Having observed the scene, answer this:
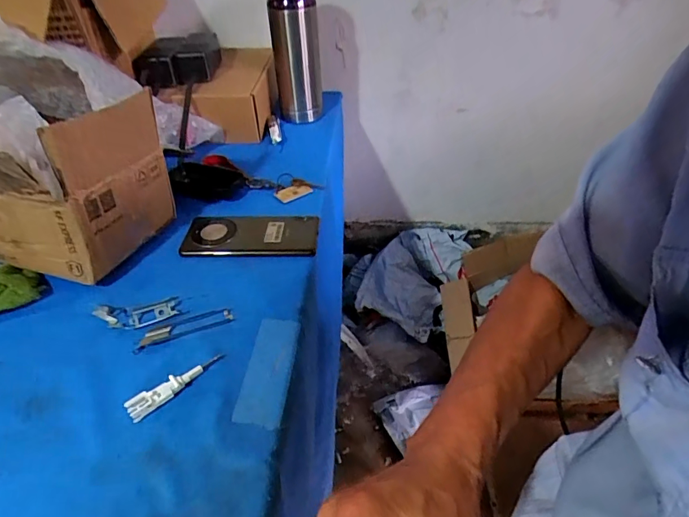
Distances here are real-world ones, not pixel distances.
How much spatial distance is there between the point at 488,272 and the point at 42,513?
88.1 cm

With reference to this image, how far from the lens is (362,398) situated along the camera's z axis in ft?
3.429

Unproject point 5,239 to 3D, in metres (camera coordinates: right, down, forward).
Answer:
(-0.361, -0.020, 0.473)

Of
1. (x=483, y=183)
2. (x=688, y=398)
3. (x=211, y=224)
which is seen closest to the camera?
(x=688, y=398)

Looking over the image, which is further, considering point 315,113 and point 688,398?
point 315,113

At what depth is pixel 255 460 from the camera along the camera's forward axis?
341 mm

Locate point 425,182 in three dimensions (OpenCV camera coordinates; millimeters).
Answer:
(189, -178, 1032)

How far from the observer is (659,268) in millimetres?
267

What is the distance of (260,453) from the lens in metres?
0.346

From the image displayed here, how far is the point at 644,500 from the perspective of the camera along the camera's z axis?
0.310 m

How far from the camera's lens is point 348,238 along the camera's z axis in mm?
1116

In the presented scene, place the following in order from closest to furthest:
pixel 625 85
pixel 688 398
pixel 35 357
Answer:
pixel 688 398, pixel 35 357, pixel 625 85

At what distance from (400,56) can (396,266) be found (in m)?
0.469

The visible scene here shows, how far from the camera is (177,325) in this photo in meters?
0.440

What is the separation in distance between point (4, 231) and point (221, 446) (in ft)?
1.098

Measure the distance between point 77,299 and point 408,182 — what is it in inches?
29.39

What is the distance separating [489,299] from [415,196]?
0.979 feet

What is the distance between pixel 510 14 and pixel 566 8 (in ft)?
0.335

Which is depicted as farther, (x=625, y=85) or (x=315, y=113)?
(x=625, y=85)

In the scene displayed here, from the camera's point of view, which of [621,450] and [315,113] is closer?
[621,450]

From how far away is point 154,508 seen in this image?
0.316m

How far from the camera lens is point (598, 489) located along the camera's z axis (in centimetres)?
33.1

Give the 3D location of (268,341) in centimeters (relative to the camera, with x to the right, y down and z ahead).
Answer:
(-7.4, 8.1, 43.3)
